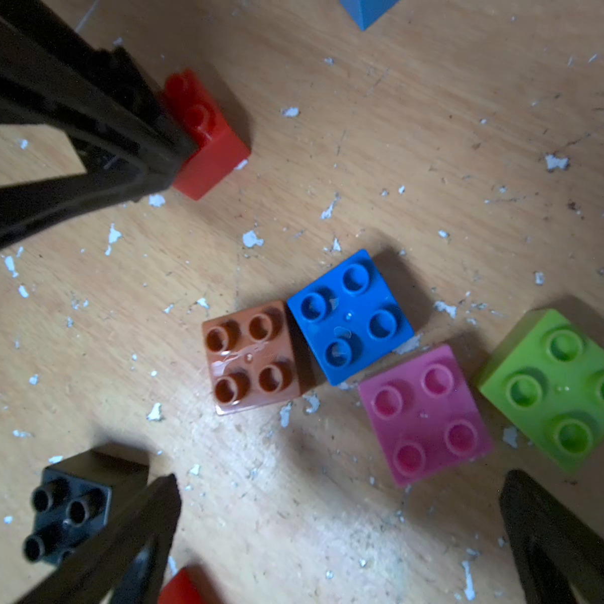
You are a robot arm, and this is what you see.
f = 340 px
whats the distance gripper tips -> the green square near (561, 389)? ~7 centimeters
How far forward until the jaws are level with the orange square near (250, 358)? ~3 centimeters
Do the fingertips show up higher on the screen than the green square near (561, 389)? no
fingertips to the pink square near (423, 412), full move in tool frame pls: 3 centimeters to the right; 1 centimeter up; 2 centimeters forward
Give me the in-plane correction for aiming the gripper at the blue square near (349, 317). 1 centimeter to the right; 3 centimeters up
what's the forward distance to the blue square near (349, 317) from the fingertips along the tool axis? ~3 centimeters
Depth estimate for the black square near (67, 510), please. ~12 centimeters
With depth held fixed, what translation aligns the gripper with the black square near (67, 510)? 9 centimeters to the left; 3 centimeters down
